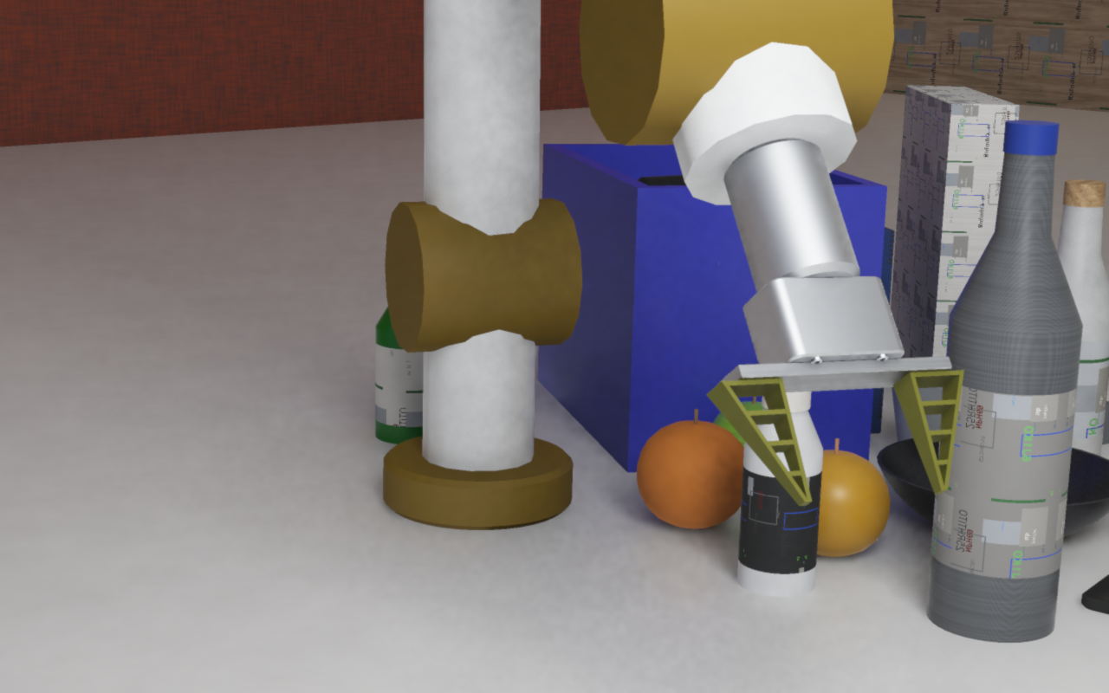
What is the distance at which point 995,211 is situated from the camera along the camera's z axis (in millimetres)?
1442

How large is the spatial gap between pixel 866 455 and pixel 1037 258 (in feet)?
1.38

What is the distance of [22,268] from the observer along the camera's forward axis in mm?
2118

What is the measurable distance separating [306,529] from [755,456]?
0.32m

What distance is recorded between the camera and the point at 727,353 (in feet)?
4.41

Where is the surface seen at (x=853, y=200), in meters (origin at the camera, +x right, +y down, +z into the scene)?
(0.229, -0.112, 1.343)

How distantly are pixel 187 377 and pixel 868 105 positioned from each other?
3.103ft

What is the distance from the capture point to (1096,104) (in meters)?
4.82

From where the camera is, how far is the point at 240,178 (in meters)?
2.97

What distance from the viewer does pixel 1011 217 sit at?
1.00 m

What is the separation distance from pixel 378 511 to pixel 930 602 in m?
0.40

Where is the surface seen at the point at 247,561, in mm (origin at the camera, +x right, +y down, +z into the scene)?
(-198, 139, 1131)

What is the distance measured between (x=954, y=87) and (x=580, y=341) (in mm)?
433

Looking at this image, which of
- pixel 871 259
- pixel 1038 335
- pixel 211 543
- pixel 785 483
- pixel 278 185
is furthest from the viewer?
pixel 278 185

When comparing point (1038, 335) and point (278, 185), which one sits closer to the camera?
point (1038, 335)

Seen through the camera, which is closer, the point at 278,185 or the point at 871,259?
the point at 871,259

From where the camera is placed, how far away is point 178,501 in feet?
4.10

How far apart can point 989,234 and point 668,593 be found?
0.52m

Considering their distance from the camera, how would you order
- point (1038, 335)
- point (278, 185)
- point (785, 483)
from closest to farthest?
point (785, 483) → point (1038, 335) → point (278, 185)

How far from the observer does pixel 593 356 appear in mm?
1433

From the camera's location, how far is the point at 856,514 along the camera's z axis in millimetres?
1135

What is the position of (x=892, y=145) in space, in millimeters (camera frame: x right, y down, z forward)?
(730, -433, 3778)
